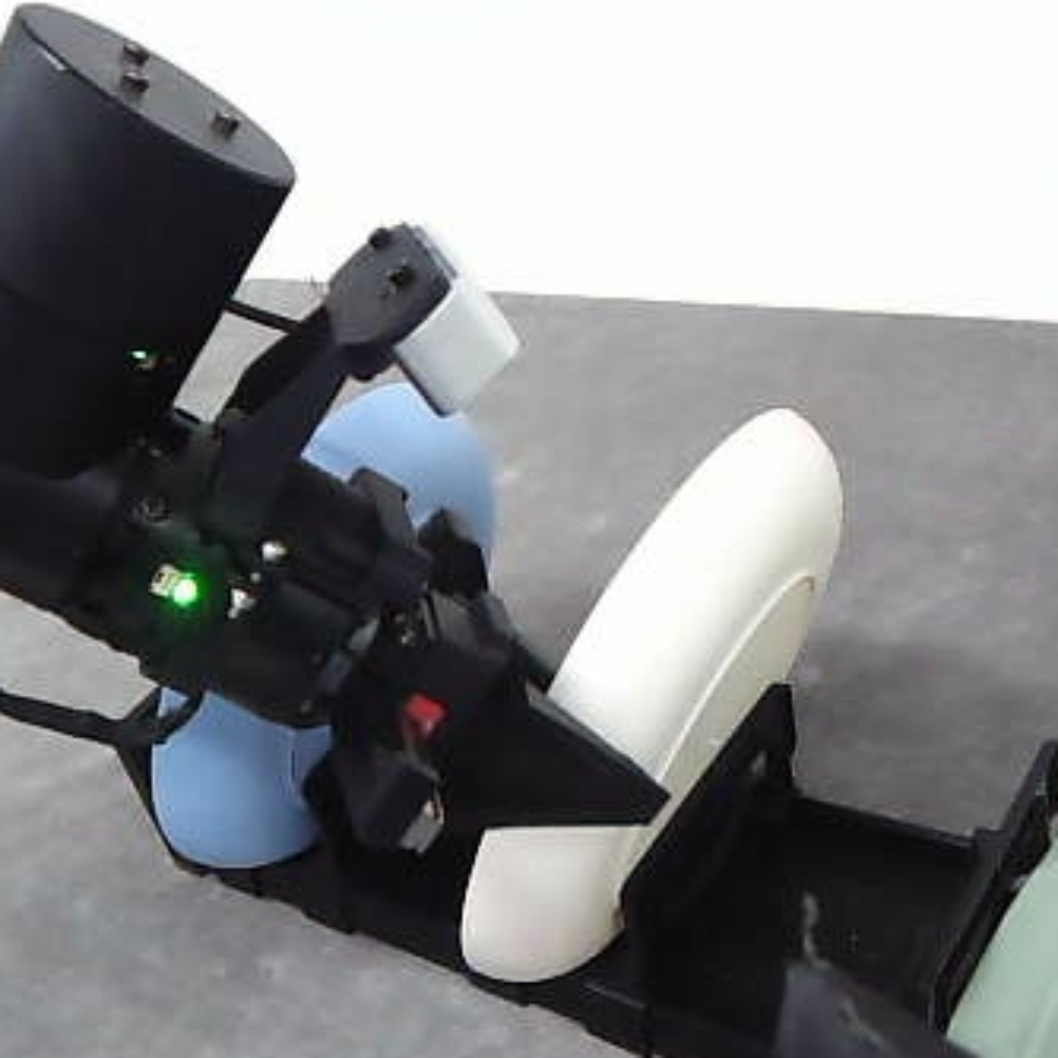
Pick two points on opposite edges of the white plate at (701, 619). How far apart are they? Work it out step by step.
True size: about 18.5 cm
Edges: (472, 966), (823, 443)
Size in the image = sqrt((823 - 472)^2 + (966 - 443)^2) = 630 px
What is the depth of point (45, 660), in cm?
78.2
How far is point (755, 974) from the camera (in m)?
0.480
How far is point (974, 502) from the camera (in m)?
0.649
